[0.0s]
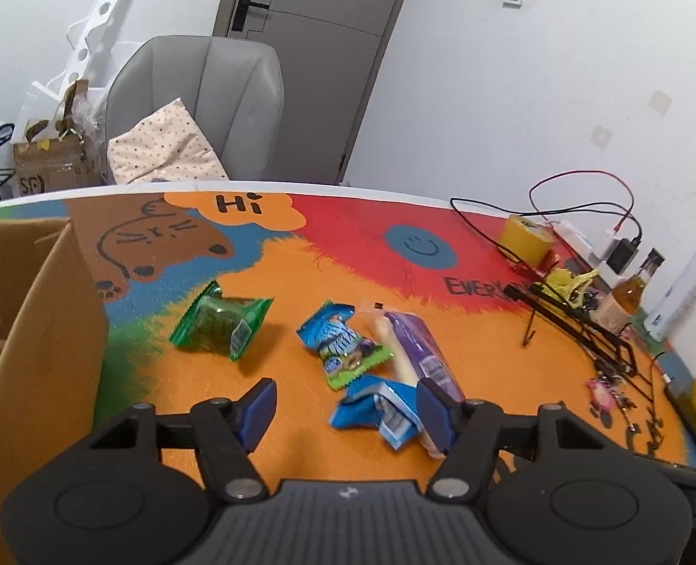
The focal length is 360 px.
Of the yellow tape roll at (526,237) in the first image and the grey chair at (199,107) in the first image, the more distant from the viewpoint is the grey chair.
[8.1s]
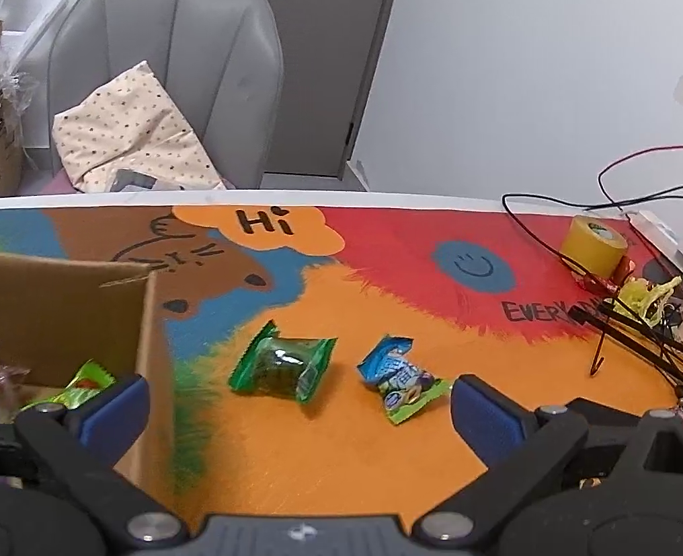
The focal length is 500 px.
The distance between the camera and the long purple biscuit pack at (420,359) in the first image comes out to 23.6 cm.
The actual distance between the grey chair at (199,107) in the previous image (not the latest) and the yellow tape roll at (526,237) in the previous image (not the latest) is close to 84.0 cm.
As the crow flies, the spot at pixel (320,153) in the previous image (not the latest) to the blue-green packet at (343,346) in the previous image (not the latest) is 188.2 cm.
